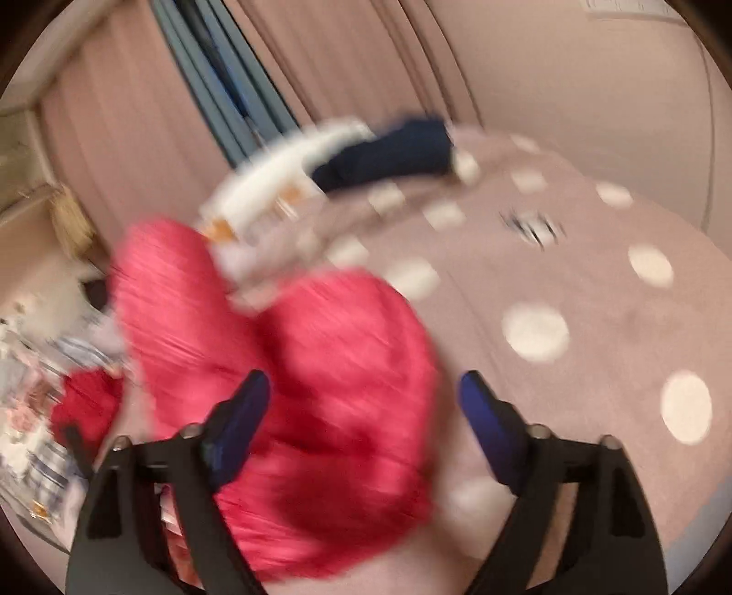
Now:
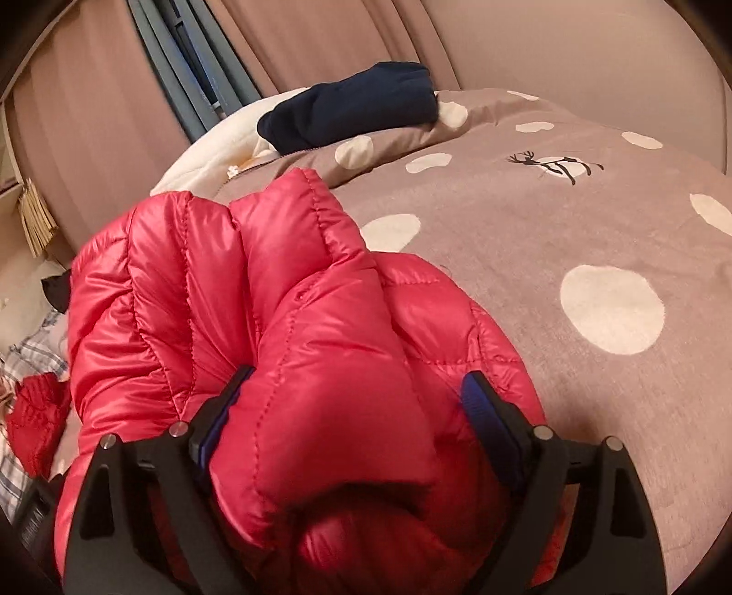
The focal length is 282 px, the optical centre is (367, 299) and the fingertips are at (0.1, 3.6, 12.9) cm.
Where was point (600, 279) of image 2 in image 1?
[530, 313]
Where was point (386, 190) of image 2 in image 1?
[410, 237]
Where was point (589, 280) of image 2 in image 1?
[523, 313]
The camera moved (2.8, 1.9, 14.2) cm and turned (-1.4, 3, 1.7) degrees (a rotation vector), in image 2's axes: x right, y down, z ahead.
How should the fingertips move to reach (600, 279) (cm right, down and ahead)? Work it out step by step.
Match in image 1: (530, 313)
Lens distortion: too large to triangulate
Estimated depth ≈ 12.1 cm
Right of the camera ≈ 13.4 cm
Down from the camera ≈ -1.1 cm
Offset = (right, down, depth) - fingertips = (13.4, -1.1, 12.1) - (0.1, 3.6, 12.9) = (13.3, -4.7, -0.8) cm
Between the fingers? no
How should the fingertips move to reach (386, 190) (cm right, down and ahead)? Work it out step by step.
Match in image 1: (410, 237)
Lens distortion: too large to triangulate
Estimated depth ≈ 32.0 cm
Right of the camera ≈ 2.3 cm
Down from the camera ≈ -13.1 cm
Offset = (right, down, depth) - fingertips = (2.3, -13.1, 32.0) - (0.1, 3.6, 12.9) = (2.2, -16.7, 19.1) cm
Between the fingers? no
